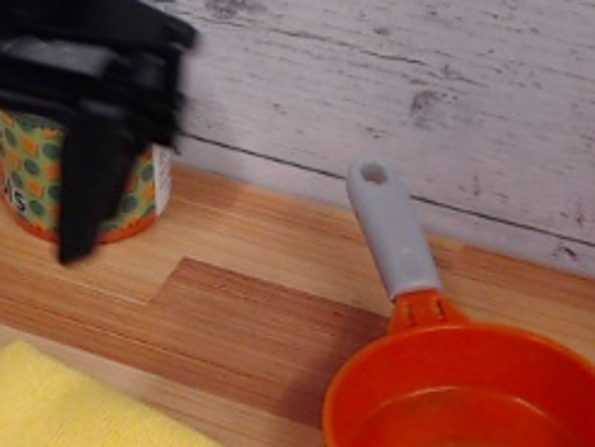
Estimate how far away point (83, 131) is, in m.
0.35
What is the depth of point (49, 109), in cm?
36.5
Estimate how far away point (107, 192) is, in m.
0.36
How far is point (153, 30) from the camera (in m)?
0.35
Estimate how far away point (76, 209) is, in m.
0.37
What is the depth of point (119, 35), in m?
0.34
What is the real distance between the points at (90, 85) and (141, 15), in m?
0.02
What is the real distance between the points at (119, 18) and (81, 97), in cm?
2.1
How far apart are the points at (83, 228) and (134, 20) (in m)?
0.05
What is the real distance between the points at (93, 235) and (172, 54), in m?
0.05
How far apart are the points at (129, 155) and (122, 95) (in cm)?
1.9
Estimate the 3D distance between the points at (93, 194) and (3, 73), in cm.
3.7
